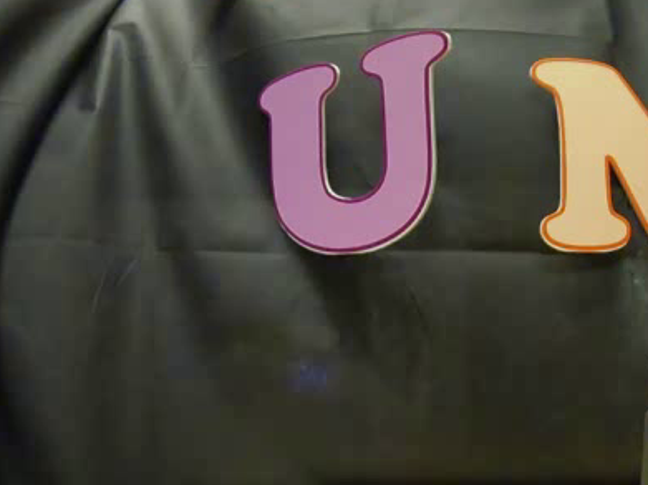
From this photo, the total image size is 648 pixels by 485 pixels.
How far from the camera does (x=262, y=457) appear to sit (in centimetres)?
64.4

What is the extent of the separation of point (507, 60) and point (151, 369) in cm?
68.4

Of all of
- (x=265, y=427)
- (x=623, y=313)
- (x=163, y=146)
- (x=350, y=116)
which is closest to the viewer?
(x=623, y=313)

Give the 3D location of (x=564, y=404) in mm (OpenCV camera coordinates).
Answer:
(287, 217, 558)

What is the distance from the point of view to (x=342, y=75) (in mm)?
741

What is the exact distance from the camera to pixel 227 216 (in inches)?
28.90

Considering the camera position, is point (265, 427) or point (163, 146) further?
point (163, 146)

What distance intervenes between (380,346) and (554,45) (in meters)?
0.550

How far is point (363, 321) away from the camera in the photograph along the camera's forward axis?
64.8cm

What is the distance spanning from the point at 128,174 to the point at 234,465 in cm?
49.4

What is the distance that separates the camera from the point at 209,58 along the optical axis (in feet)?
2.718

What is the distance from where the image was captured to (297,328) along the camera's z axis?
67.1 cm

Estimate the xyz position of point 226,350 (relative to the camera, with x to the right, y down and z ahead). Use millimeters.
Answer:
(-133, 153, 686)

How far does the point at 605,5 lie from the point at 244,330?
0.776 meters

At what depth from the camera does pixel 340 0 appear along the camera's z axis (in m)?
0.804

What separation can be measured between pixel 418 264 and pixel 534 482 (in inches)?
13.66

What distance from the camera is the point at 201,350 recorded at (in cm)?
69.3

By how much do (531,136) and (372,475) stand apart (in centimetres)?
54.1

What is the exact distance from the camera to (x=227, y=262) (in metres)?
0.716

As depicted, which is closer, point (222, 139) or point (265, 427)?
point (265, 427)

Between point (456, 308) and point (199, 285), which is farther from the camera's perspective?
point (199, 285)

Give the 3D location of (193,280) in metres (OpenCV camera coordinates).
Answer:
(-0.181, 0.050, 0.720)

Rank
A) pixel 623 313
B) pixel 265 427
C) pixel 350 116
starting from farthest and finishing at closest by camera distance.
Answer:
pixel 350 116, pixel 265 427, pixel 623 313
